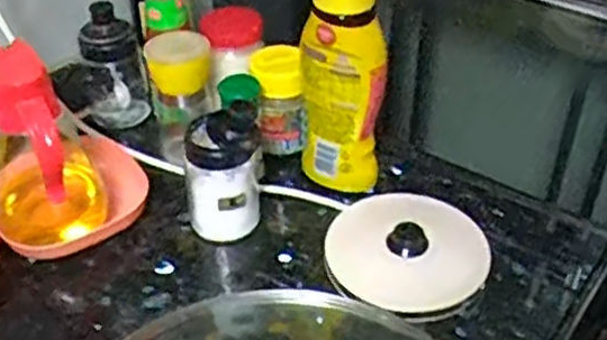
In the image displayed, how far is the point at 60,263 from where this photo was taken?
2.226 feet

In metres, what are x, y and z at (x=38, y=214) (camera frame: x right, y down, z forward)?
(-0.241, 0.041, 0.704)

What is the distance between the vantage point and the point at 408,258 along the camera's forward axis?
0.67 meters

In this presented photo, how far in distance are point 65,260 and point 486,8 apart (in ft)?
1.71

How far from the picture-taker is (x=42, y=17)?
0.79 metres

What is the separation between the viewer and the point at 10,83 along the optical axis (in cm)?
60.2

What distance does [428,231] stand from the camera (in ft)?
2.23

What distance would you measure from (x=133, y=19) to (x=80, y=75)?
0.267 feet

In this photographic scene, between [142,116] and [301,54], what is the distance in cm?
24.6

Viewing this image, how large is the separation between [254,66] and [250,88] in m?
0.04

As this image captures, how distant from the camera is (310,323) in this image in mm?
646

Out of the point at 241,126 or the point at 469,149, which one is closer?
the point at 241,126

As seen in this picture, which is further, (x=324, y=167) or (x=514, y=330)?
(x=324, y=167)

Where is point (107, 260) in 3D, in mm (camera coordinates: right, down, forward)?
(-173, 80, 683)

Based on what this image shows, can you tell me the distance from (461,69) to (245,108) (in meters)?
0.44

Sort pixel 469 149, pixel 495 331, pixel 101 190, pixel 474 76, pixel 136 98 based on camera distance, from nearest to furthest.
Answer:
pixel 495 331, pixel 101 190, pixel 136 98, pixel 474 76, pixel 469 149

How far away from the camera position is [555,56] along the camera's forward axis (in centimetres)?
84.4

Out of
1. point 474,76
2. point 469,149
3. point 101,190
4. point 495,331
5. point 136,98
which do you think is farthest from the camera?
point 469,149

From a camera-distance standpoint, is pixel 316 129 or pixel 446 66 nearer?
pixel 316 129

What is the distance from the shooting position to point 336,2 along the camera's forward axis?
25.28 inches

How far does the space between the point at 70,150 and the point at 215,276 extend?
176mm

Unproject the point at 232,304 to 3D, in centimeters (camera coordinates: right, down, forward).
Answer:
(-6.2, 11.8, 67.4)

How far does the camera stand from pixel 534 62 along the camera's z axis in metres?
0.87
